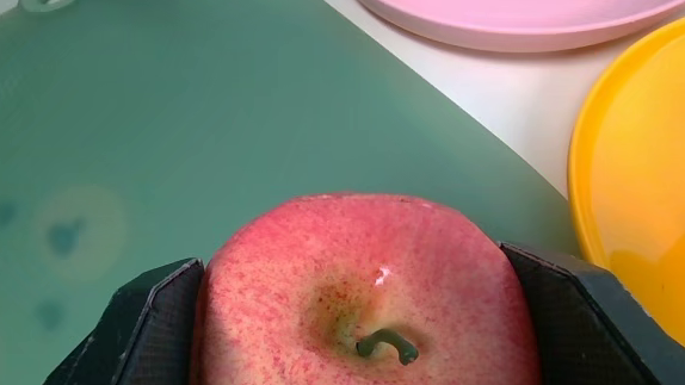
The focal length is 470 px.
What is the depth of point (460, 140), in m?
0.21
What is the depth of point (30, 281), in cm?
20.0
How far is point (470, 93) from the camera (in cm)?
22.6
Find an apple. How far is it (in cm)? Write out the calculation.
Location: (368, 380)
Endpoints: (192, 359), (537, 359)
Size in the image = 537 − 192 = 345 px
Physical size ≈ 6.0 cm
Depth = focal length × physical size / size in the image = 470 × 6.0 / 345 = 8.2 cm
